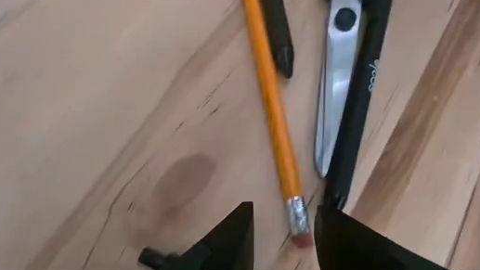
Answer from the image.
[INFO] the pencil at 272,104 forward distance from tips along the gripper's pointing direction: 0.039 metres.
